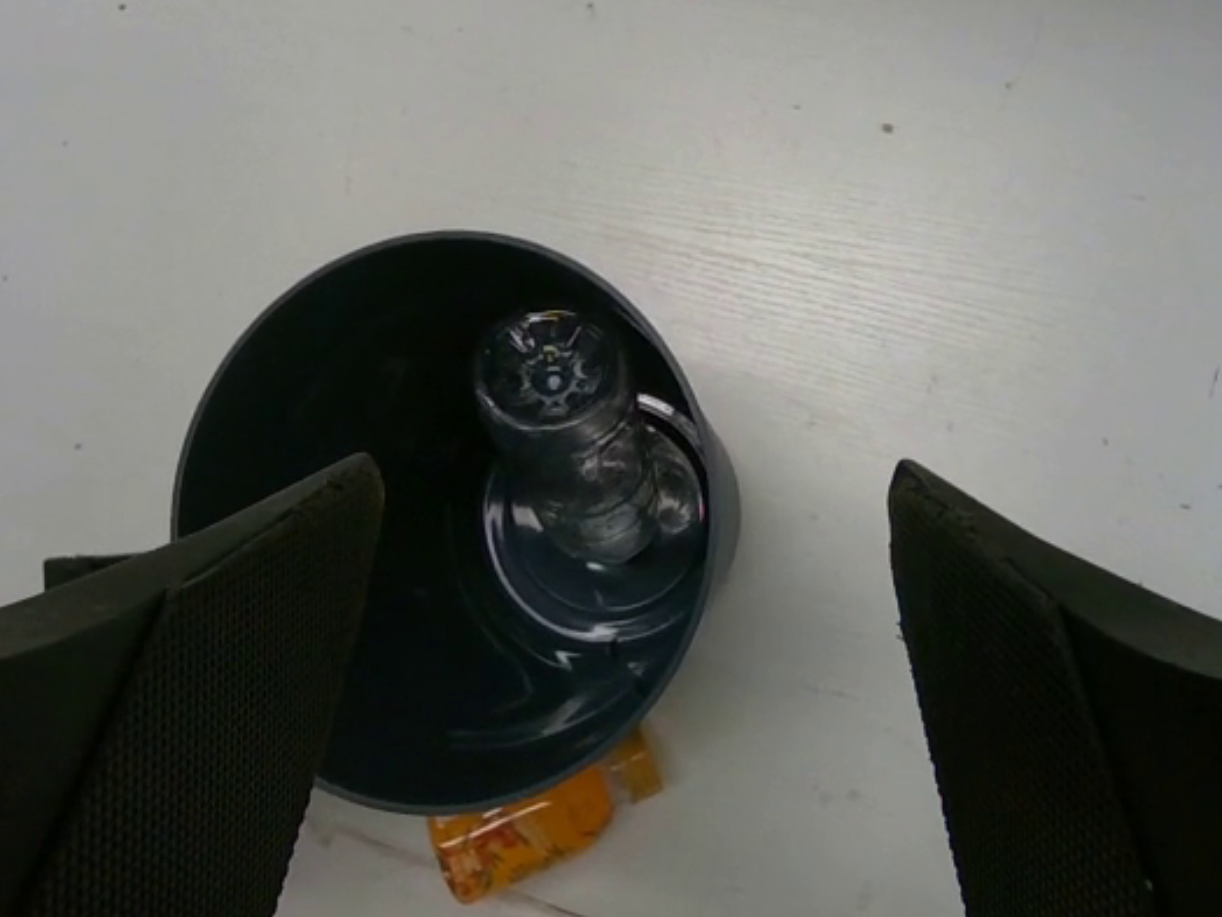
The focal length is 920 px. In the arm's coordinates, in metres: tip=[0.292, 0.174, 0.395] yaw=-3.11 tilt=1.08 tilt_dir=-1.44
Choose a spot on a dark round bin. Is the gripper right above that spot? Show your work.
Dark round bin: pixel (469, 708)
Going straight down, the gripper lands at: (787, 527)
Offset right in the picture ≈ -0.134 m
Offset up in the picture ≈ -0.082 m
Picture right, in the arm's axes = (cos(yaw), sin(yaw)) = (cos(-3.11), sin(-3.11)) = (-1.000, -0.032)
Picture up, in the arm's axes = (-sin(yaw), cos(yaw)) = (0.032, -1.000)
Move = offset right * picture right + offset up * picture up = -0.134 * (-1.000, -0.032) + (-0.082) * (0.032, -1.000) = (0.131, 0.086) m
Goal = tip + move = (0.292, 0.174) + (0.131, 0.086) = (0.423, 0.260) m
Distance to move = sqrt(0.131^2 + 0.086^2) = 0.157 m
Lined up (within 0.02 m)? 0.157 >= 0.02, so no
